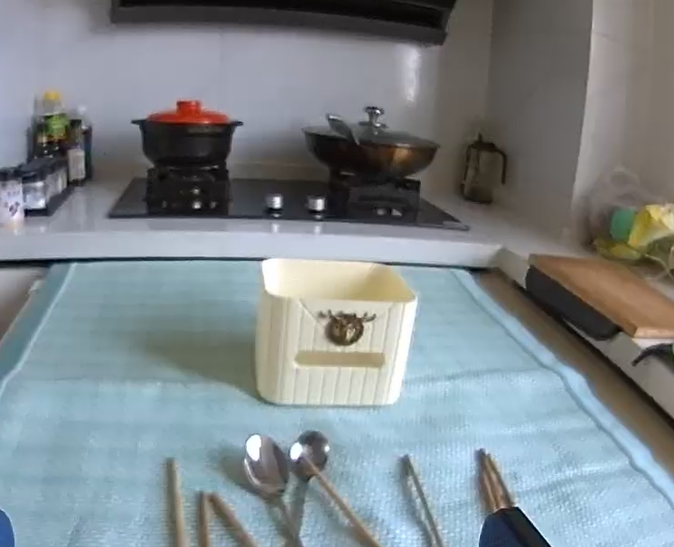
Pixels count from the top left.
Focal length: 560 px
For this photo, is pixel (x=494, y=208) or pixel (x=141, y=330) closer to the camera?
Pixel (x=141, y=330).
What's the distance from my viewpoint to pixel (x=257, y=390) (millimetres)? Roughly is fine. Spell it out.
Six hundred millimetres.
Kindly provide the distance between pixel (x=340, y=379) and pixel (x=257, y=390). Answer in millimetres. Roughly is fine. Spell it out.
Ninety-two millimetres.
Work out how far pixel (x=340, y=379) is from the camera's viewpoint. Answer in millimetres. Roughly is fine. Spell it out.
Five hundred eighty-nine millimetres.
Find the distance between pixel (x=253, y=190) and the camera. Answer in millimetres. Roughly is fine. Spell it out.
One thousand three hundred thirty-one millimetres.
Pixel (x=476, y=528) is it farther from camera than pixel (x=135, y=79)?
No.
